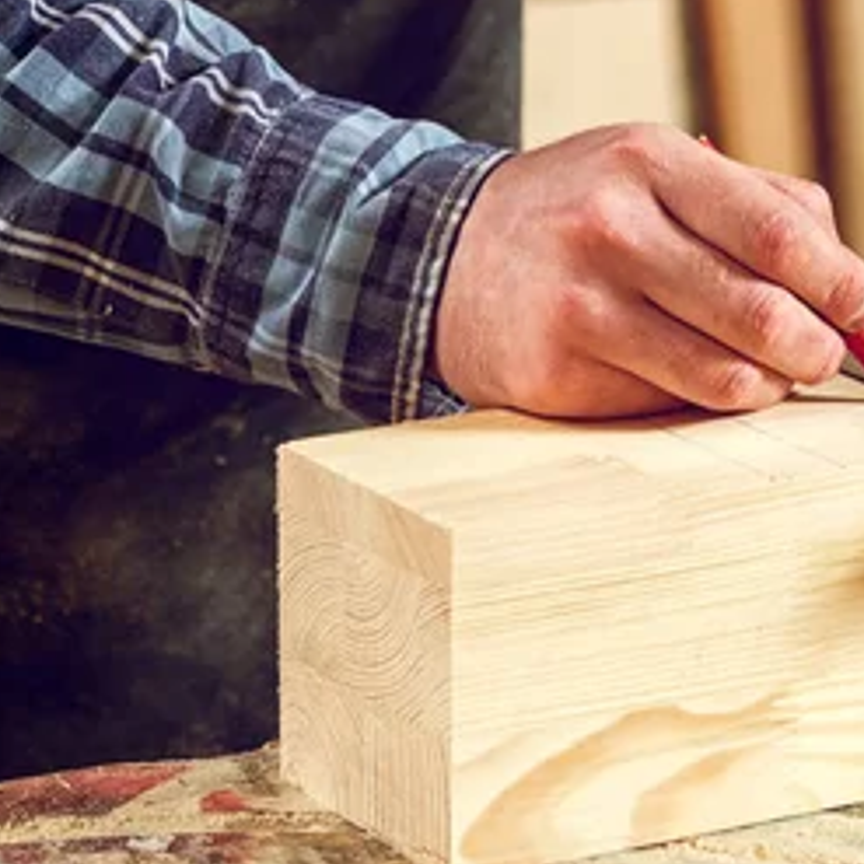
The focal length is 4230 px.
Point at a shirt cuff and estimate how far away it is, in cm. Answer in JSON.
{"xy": [341, 257], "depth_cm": 133.9}
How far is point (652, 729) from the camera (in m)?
1.299
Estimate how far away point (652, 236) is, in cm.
131.0
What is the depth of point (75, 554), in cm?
162.8
